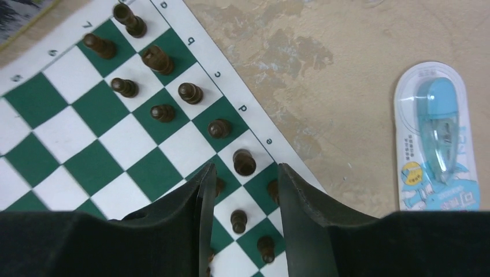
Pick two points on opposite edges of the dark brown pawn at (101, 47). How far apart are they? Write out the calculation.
Physical span ~ 2.6 cm
Edge pixels: (83, 40), (115, 53)
Apparent span = sqrt((115 - 83)**2 + (53 - 40)**2) = 35 px
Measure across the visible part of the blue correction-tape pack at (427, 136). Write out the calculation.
Physical span ~ 7.3 cm
Edge pixels: (396, 139), (471, 134)
Apparent span = sqrt((471 - 396)**2 + (139 - 134)**2) = 75 px
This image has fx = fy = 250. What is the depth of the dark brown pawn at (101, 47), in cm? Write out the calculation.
Depth = focal length * physical span / apparent span = 250 * 2.6 / 35 = 18.6 cm
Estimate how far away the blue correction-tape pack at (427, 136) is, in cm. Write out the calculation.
Depth = focal length * physical span / apparent span = 250 * 7.3 / 75 = 24.3 cm
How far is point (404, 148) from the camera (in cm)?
23.1
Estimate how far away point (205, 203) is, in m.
0.10
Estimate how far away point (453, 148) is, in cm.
21.7
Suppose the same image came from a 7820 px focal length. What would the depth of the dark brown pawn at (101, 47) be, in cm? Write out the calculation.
Depth = focal length * physical span / apparent span = 7820 * 2.6 / 35 = 580.9 cm
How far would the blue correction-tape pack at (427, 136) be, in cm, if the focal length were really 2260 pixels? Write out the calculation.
Depth = focal length * physical span / apparent span = 2260 * 7.3 / 75 = 220.0 cm
